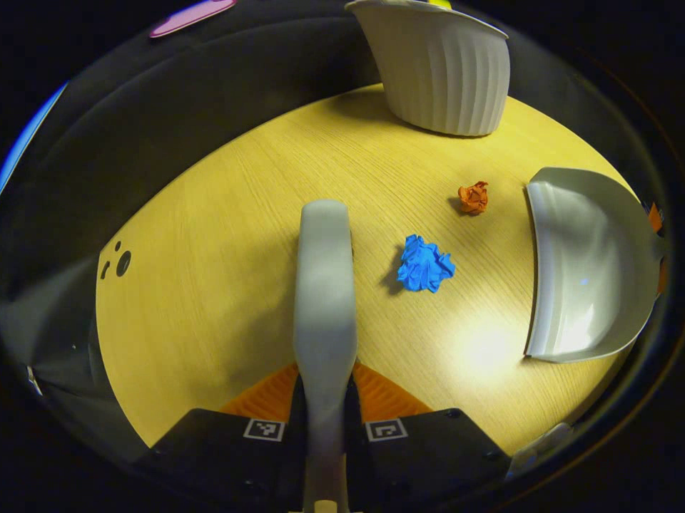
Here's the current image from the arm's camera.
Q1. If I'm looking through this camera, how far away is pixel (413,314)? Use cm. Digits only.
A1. 17.6

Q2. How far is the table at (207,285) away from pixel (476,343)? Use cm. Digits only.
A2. 26.6

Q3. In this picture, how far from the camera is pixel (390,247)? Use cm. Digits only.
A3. 20.2

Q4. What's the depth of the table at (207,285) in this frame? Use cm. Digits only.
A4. 20.7

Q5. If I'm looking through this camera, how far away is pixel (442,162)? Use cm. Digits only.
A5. 24.1

